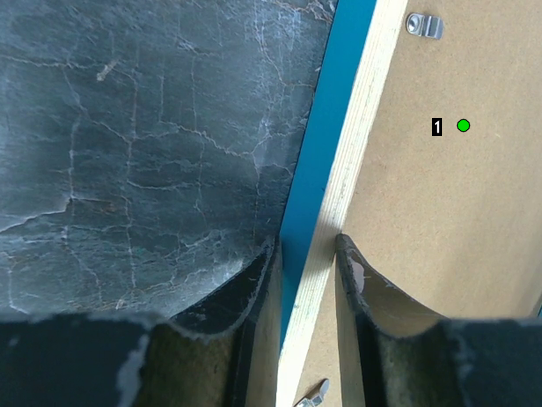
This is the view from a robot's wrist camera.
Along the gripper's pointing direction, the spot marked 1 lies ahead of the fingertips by 0.070m.
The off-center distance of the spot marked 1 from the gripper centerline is 0.079m right.
